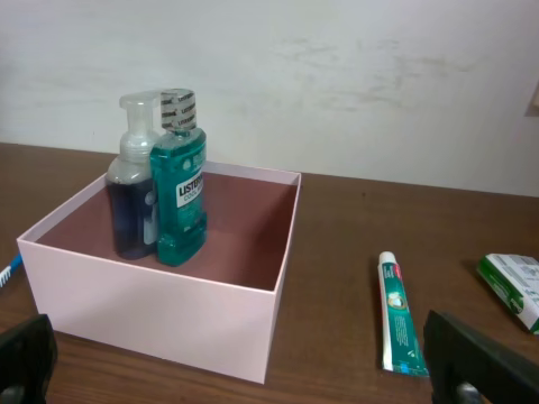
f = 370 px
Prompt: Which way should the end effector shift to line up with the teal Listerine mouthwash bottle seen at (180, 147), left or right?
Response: That's left.

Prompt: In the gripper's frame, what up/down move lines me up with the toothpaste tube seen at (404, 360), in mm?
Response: For the arm to point straight at the toothpaste tube seen at (404, 360), its up/down shift in the tool frame is 161mm down.

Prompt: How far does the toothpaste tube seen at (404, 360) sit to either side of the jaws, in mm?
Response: Roughly 136mm to the right for the toothpaste tube seen at (404, 360).

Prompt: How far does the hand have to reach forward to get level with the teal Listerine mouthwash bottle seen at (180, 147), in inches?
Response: Around 9.8in to go.

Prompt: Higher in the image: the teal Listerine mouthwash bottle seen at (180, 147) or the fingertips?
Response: In the image, the teal Listerine mouthwash bottle seen at (180, 147) appears higher than the fingertips.

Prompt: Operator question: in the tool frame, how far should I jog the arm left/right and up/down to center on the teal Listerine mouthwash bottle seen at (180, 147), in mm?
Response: To line the gripper up with the teal Listerine mouthwash bottle seen at (180, 147) in its own frame, it should move 47mm to the left and 22mm down.

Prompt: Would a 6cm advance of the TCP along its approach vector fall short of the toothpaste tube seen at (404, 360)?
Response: yes

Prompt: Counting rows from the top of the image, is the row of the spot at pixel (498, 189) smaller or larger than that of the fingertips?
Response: The row number is smaller for the spot at pixel (498, 189).

